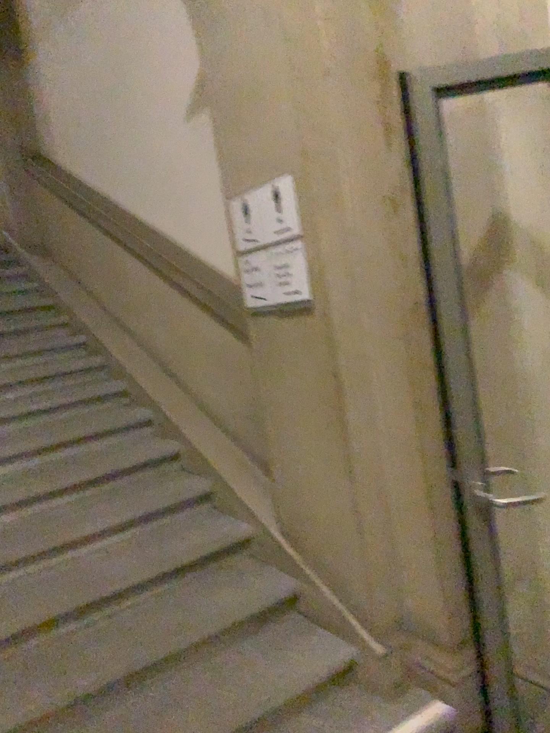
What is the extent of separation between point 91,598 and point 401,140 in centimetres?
199

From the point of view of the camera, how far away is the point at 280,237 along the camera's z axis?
6.90 ft

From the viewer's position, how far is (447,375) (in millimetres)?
1556

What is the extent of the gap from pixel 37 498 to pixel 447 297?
213 cm

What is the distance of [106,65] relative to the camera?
3.78 m

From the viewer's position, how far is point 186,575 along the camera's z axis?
8.34ft

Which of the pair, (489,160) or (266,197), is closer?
(489,160)

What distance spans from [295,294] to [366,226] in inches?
13.1

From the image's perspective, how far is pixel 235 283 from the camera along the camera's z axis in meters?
2.48

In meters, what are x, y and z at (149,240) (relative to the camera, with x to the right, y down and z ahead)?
(-0.68, -0.64, 3.31)

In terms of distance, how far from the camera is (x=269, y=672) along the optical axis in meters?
2.13

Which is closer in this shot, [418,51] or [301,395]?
[418,51]

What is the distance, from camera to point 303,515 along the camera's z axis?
2.33m

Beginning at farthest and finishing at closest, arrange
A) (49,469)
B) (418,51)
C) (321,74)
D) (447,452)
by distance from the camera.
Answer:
(49,469)
(321,74)
(418,51)
(447,452)

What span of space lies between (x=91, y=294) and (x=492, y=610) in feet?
10.9

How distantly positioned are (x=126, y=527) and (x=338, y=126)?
6.29 ft

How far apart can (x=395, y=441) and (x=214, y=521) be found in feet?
3.67

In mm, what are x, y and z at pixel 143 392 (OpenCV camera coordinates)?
(-741, 192, 3457)

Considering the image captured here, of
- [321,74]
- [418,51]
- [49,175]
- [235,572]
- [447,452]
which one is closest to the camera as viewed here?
[447,452]

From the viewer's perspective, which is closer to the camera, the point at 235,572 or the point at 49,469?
the point at 235,572

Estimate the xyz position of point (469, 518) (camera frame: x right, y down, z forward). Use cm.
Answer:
(65, 53, 200)

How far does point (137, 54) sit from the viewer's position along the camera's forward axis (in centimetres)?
338

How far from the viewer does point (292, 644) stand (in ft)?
7.40
